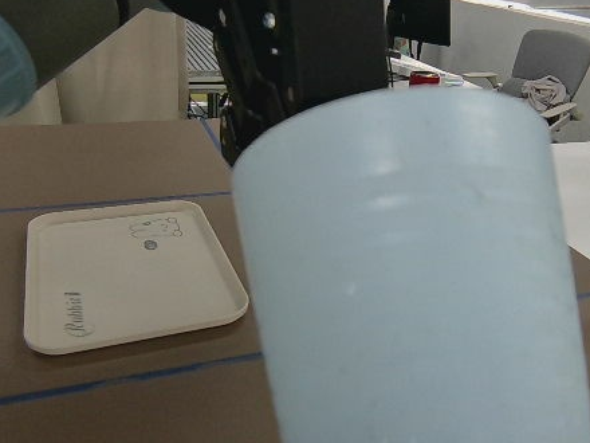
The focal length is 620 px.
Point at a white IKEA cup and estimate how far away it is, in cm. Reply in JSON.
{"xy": [376, 357], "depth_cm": 13.8}
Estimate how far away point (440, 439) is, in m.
0.133
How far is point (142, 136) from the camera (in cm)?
118.0
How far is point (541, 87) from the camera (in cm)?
293.6
